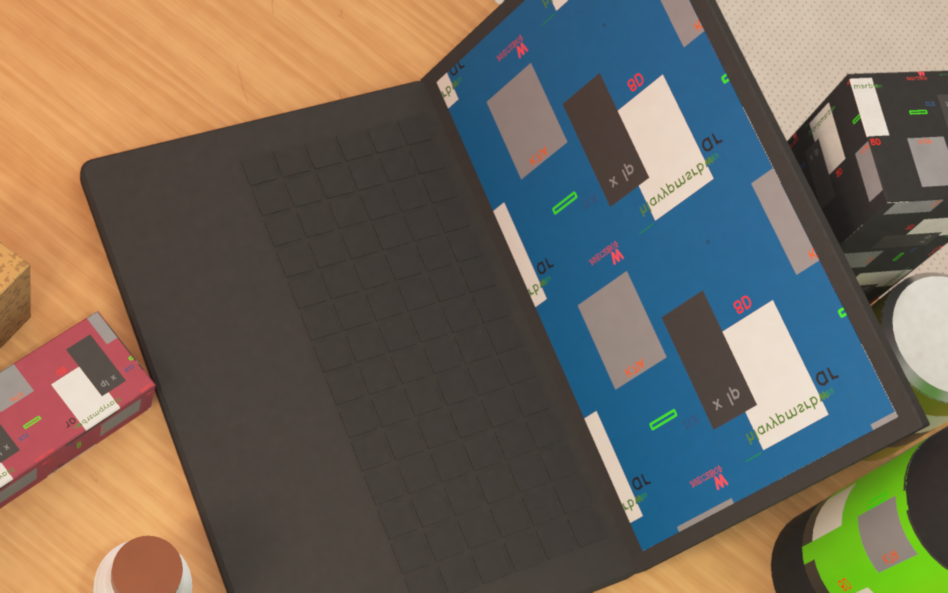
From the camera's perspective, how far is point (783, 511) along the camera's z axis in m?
0.87

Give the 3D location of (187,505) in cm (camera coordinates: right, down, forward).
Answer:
(-14.5, 10.6, 78.8)

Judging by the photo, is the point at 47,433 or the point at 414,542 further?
the point at 414,542

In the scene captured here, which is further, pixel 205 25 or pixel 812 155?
pixel 205 25

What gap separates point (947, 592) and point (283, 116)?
0.43 meters

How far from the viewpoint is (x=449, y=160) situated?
2.922 feet

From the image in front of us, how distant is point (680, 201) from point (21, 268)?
0.32m

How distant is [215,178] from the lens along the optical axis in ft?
2.79

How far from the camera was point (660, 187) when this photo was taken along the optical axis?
0.79m

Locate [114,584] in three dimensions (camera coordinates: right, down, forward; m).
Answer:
(-0.154, 0.123, 0.664)

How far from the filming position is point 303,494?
0.79 metres

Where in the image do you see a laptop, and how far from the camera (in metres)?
[499,313], 0.860 metres

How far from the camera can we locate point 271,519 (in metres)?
0.78

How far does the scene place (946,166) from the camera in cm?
74.0

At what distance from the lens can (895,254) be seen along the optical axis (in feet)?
2.60

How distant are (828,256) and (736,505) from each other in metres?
0.14

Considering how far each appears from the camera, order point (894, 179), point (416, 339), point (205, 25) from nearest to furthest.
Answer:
point (894, 179)
point (416, 339)
point (205, 25)

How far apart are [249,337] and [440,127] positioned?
0.570ft
